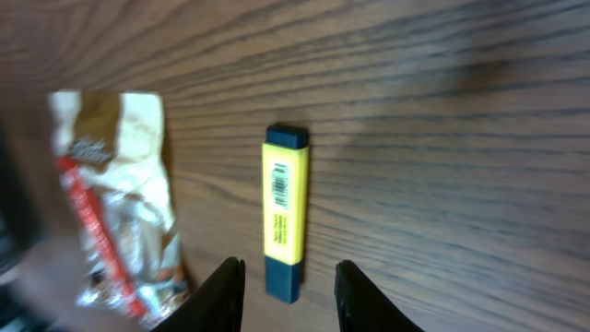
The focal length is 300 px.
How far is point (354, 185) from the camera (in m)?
0.158
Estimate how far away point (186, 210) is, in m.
0.242
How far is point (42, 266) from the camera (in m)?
0.515
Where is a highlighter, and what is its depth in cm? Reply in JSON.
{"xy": [286, 150], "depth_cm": 15.5}
